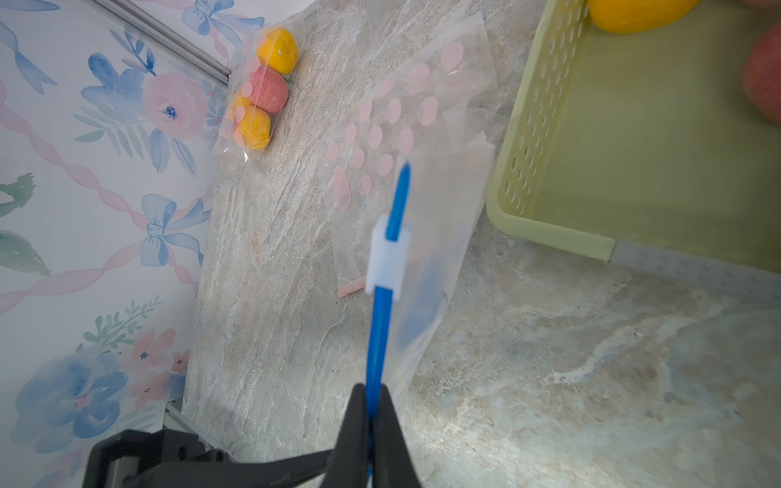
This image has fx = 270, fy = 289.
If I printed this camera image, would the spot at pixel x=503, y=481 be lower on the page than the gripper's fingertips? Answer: yes
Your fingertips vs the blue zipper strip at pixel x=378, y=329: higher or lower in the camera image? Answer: lower
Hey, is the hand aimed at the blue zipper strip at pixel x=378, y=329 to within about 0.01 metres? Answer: no
